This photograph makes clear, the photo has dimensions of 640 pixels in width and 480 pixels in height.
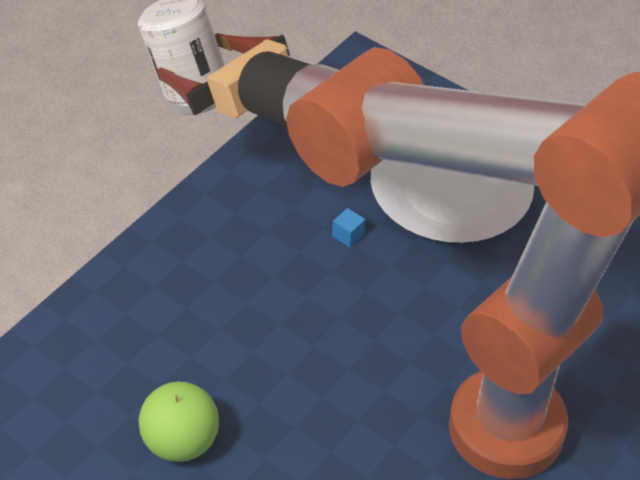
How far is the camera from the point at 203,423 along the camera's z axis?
1.334 meters

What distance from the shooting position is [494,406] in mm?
1330

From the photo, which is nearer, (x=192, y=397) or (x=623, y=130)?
(x=623, y=130)

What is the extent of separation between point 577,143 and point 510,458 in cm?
45.5

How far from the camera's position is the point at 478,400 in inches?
54.13

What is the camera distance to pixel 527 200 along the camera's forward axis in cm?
159.6

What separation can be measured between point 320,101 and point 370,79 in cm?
5.5

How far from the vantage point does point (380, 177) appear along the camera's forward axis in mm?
1619

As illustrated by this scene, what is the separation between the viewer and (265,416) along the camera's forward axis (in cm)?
141.4

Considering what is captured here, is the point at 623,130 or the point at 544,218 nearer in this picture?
the point at 623,130

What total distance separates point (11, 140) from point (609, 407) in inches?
69.67

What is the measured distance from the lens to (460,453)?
1.384 metres

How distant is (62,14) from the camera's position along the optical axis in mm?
3125

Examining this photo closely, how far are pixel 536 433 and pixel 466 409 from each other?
76mm

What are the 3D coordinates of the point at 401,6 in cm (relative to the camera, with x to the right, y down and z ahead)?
(19.4, -55.7, 317.4)

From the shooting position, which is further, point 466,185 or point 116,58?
point 116,58

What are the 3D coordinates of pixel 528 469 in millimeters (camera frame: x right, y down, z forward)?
(213, 234, 1358)

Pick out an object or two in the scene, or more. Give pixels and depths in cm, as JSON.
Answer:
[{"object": "jar", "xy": [180, 44], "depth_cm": 140.2}]
